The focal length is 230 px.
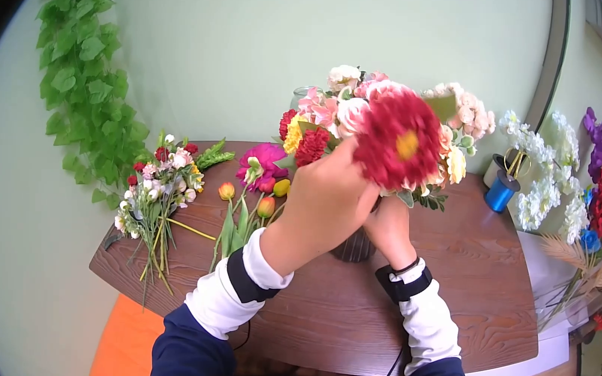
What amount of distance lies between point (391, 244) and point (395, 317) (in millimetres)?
165

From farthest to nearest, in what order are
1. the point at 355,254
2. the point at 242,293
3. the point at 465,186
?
the point at 465,186 > the point at 355,254 > the point at 242,293

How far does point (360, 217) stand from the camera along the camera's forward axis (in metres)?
0.197

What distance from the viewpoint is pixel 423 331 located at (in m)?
0.248

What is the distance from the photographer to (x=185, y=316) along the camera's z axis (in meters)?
0.214

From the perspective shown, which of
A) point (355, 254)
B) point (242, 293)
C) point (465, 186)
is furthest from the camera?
point (465, 186)

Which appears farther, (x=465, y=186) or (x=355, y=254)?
(x=465, y=186)

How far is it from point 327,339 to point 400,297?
14.9 centimetres

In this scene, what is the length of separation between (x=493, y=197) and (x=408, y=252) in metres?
0.462

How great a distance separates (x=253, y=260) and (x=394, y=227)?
0.199 meters

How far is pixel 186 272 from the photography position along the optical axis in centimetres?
43.4

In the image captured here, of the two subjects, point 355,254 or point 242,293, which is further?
point 355,254

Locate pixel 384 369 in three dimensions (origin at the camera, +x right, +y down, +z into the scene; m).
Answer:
(0.136, 0.299, 0.277)

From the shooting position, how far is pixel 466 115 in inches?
14.68

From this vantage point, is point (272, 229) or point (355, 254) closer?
point (272, 229)

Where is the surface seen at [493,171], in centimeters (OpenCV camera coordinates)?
(59.6, -6.7, 53.7)

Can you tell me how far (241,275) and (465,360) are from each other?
0.421m

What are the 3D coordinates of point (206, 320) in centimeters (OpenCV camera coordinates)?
(-11.0, 14.5, 21.4)

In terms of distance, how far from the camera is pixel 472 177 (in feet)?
2.058

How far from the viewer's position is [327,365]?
0.984 feet

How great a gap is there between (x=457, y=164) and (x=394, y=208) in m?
0.120

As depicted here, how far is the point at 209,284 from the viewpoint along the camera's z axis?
8.69 inches

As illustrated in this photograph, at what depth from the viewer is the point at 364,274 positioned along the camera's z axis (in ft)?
1.347
